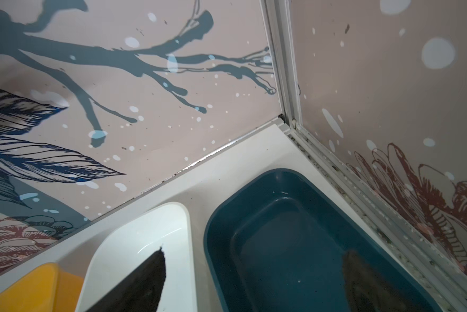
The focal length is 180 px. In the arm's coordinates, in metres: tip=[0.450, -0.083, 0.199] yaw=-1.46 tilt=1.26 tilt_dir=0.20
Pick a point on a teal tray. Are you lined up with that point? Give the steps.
Teal tray: pixel (275, 220)
Where the gripper would land if it went straight down: (296, 310)
Error right in the image ≈ -0.016 m
Error up in the image ≈ 0.109 m
Image right, in the arm's axes = (cos(yaw), sin(yaw)) = (cos(-1.46), sin(-1.46)) = (0.111, -0.994)
Image up, in the arm's axes = (-sin(yaw), cos(yaw)) = (0.994, 0.111)
Move = error right · image right + error up · image up = -0.016 · (0.111, -0.994) + 0.109 · (0.994, 0.111) = (0.107, 0.028) m
Goal = tip + move = (0.450, -0.083) + (0.107, 0.028) = (0.557, -0.055) m
Length of the move = √(0.107² + 0.028²) = 0.111 m
Lined up (within 0.02 m)? 0.111 ≥ 0.02, so no
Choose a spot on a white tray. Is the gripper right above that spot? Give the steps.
White tray: pixel (143, 237)
Where the gripper would land if it went straight down: (296, 310)
Error right in the image ≈ -0.246 m
Error up in the image ≈ 0.095 m
Image right, in the arm's axes = (cos(yaw), sin(yaw)) = (cos(-1.46), sin(-1.46)) = (0.111, -0.994)
Image up, in the arm's axes = (-sin(yaw), cos(yaw)) = (0.994, 0.111)
Move = error right · image right + error up · image up = -0.246 · (0.111, -0.994) + 0.095 · (0.994, 0.111) = (0.067, 0.255) m
Goal = tip + move = (0.450, -0.083) + (0.067, 0.255) = (0.517, 0.172) m
Length of the move = √(0.067² + 0.255²) = 0.264 m
Lined up (within 0.02 m)? 0.264 ≥ 0.02, so no
